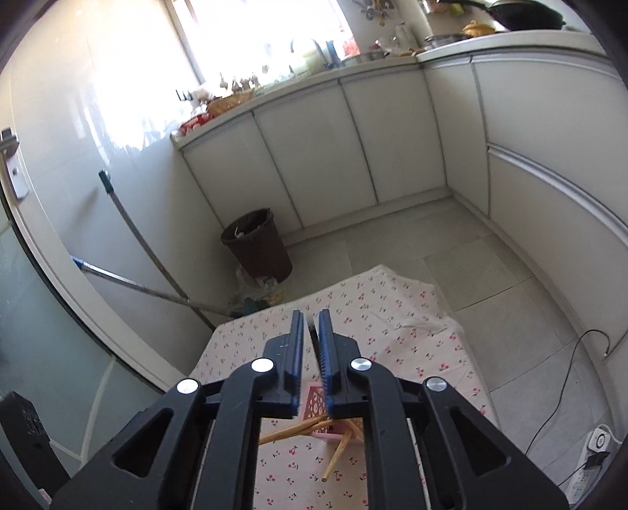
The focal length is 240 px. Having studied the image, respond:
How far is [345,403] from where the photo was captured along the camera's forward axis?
61 mm

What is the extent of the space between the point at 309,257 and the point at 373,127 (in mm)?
696

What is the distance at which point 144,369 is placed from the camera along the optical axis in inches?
16.51

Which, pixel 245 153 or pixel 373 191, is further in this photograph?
pixel 373 191

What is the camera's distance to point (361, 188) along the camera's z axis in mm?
1127

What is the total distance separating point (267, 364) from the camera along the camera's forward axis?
0.242ft

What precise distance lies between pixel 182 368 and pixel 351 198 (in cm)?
103.7

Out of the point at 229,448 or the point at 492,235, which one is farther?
the point at 492,235

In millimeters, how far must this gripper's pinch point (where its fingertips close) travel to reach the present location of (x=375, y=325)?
350

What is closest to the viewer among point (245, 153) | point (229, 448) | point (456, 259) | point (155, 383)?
point (229, 448)

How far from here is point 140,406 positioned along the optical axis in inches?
14.65

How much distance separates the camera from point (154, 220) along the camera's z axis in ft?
2.451

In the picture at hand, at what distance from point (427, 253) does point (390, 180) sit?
41.5cm

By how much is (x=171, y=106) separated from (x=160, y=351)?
3.808 feet

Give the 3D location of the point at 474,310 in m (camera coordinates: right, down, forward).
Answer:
(0.524, 0.164, 0.629)

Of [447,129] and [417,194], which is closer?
[447,129]

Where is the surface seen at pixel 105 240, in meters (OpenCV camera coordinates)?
(-0.588, -0.055, 0.512)

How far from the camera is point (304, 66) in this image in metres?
1.098

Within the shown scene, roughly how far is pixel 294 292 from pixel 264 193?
1.614 ft

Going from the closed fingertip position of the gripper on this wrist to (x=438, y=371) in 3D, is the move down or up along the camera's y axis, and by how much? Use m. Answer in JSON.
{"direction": "down", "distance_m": 0.148}

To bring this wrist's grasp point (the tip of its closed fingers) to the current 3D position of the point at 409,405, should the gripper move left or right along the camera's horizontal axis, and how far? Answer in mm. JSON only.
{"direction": "right", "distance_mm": 29}

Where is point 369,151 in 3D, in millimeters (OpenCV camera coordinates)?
(276, -495, 1011)

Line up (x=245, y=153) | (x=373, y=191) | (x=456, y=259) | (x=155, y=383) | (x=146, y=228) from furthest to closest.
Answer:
(x=373, y=191)
(x=245, y=153)
(x=456, y=259)
(x=146, y=228)
(x=155, y=383)

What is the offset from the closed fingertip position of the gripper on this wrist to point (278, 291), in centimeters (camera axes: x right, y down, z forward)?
(-13.3, 10.0, 89.6)

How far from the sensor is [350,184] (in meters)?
1.113

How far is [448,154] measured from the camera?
3.089 feet

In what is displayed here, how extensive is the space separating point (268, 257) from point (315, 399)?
788mm
